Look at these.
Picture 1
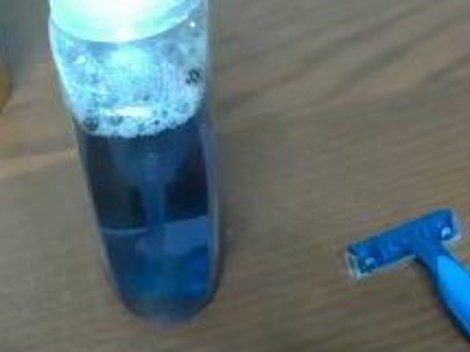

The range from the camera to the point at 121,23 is 6.8 inches.
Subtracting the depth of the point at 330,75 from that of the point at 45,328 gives -4.0 inches.
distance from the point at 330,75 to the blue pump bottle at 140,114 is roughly 7.0 inches
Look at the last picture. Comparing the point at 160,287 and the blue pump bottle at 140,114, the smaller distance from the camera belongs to the blue pump bottle at 140,114.
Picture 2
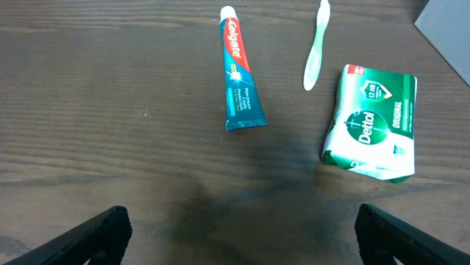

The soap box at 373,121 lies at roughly 6.6 inches from the camera.
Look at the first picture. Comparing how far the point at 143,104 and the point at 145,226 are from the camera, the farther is the point at 145,226.
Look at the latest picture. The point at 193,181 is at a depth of 7.4 inches.
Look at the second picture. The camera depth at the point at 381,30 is 9.8 inches.
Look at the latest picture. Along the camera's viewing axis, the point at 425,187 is 6.7 inches out.
